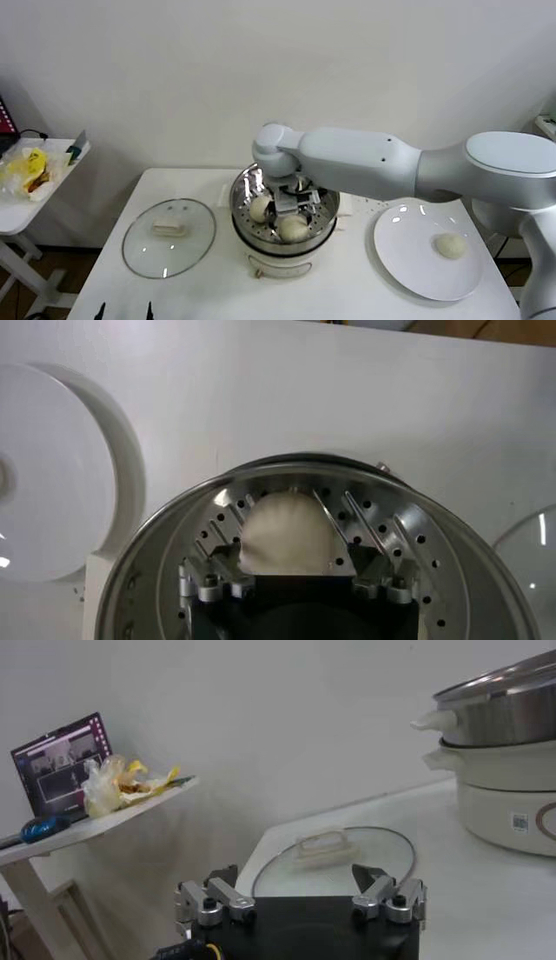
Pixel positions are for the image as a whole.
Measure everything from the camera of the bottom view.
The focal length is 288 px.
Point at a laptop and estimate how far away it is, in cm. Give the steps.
Location: (60, 766)
Edges: (53, 731), (82, 807)
Span in pixels = √((82 - 53)² + (807 - 731)²) = 81 px
True span ≈ 24.2 cm
Distance from the camera = focal length × true span / span in pixels = 288 × 24.2 / 81 = 86.0 cm
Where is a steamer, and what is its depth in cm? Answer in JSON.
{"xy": [504, 710], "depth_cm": 31.5}
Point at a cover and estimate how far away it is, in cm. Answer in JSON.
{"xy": [333, 857], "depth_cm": 49.6}
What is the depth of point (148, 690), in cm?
82.3
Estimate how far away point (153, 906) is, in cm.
108.9
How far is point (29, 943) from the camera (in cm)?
97.7
